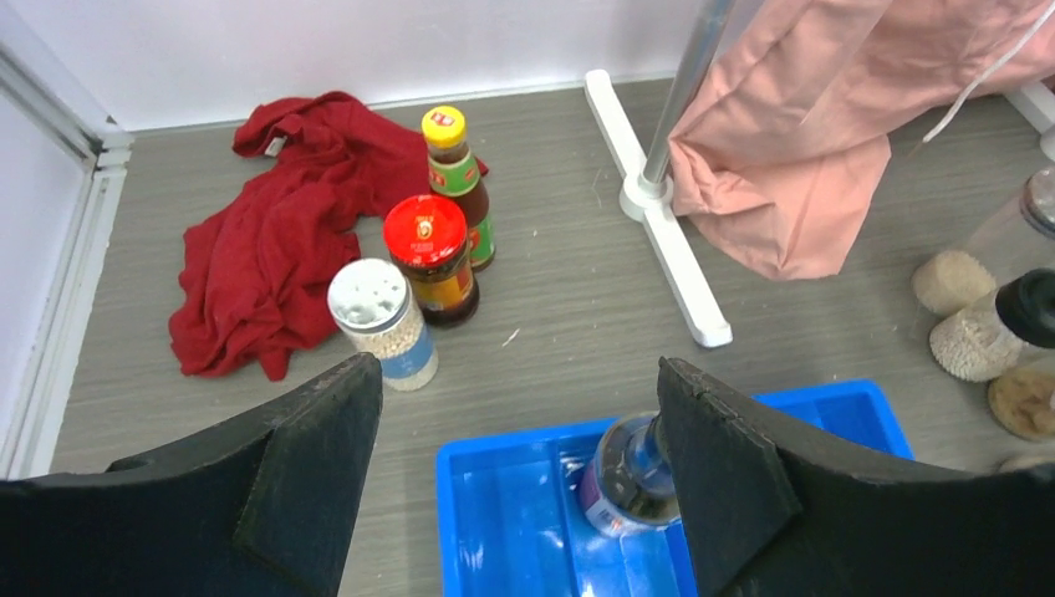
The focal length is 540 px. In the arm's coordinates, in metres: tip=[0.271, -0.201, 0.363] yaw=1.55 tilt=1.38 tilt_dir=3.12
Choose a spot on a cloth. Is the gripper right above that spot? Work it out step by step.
Cloth: at (269, 249)
Spot straight below the gripper: (517, 522)
Error right in the picture ≈ -0.236 m
Error up in the picture ≈ 0.230 m
Picture right, in the arm's axes = (cos(yaw), sin(yaw)) = (cos(1.55), sin(1.55)) = (0.021, 1.000)
Picture up, in the arm's axes = (-sin(yaw), cos(yaw)) = (-1.000, 0.021)
Move = error right × picture right + error up × picture up = -0.236 × (0.021, 1.000) + 0.230 × (-1.000, 0.021) = (-0.235, -0.231) m
Target = tip + move = (0.271, -0.201) + (-0.235, -0.231) = (0.036, -0.432) m
Distance to move = √((-0.235)² + (-0.231)²) = 0.330 m
Lined up (within 0.02 m)? 0.330 ≥ 0.02, so no
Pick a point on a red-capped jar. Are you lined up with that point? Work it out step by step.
Red-capped jar: at (427, 230)
Spot straight below the gripper: (517, 522)
Error right in the picture ≈ -0.073 m
Error up in the picture ≈ 0.198 m
Picture right, in the arm's axes = (cos(yaw), sin(yaw)) = (cos(1.55), sin(1.55)) = (0.021, 1.000)
Picture up, in the arm's axes = (-sin(yaw), cos(yaw)) = (-1.000, 0.021)
Move = error right × picture right + error up × picture up = -0.073 × (0.021, 1.000) + 0.198 × (-1.000, 0.021) = (-0.200, -0.069) m
Target = tip + move = (0.271, -0.201) + (-0.200, -0.069) = (0.071, -0.270) m
Distance to move = √((-0.200)² + (-0.069)²) = 0.212 m
Lined up (within 0.02 m)? 0.212 ≥ 0.02, so no
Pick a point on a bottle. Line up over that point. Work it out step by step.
Bottle: at (455, 180)
Spot straight below the gripper: (517, 522)
Error right in the picture ≈ -0.053 m
Error up in the picture ≈ 0.242 m
Picture right, in the arm's axes = (cos(yaw), sin(yaw)) = (cos(1.55), sin(1.55)) = (0.021, 1.000)
Picture up, in the arm's axes = (-sin(yaw), cos(yaw)) = (-1.000, 0.021)
Move = error right × picture right + error up × picture up = -0.053 × (0.021, 1.000) + 0.242 × (-1.000, 0.021) = (-0.243, -0.048) m
Target = tip + move = (0.271, -0.201) + (-0.243, -0.048) = (0.028, -0.249) m
Distance to move = √((-0.243)² + (-0.048)²) = 0.248 m
Lined up before the move (within 0.02 m)? 0.248 ≥ 0.02, so no
